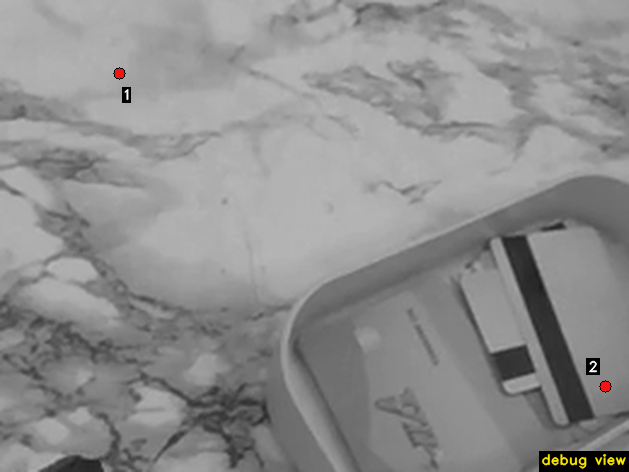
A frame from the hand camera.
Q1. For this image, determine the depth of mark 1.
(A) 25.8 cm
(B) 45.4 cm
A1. B

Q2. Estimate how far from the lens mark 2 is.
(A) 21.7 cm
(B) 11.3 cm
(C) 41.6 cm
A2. C

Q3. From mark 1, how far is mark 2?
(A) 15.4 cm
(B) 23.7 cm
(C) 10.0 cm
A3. B

